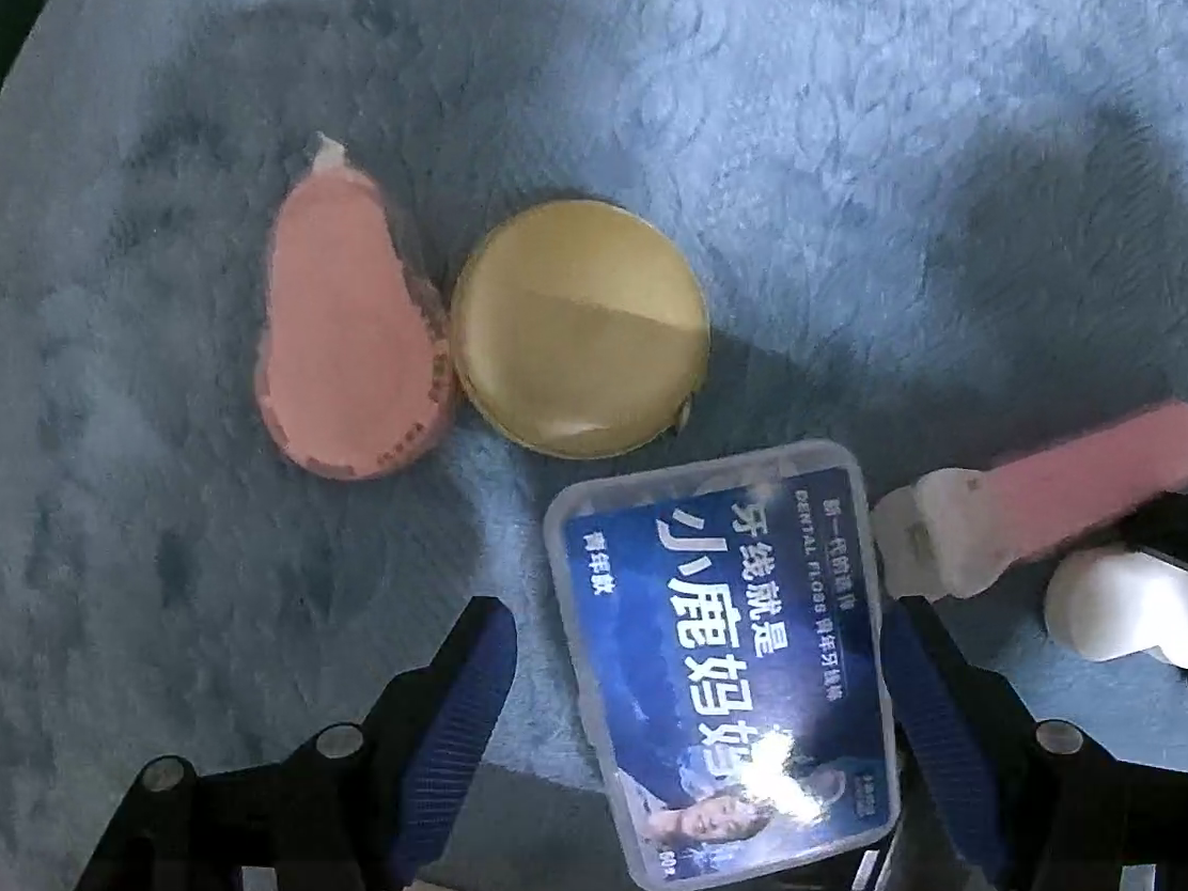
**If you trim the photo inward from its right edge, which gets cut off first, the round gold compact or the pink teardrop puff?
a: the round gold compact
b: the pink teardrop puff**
a

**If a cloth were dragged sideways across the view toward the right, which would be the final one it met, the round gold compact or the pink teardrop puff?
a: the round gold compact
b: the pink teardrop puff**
a

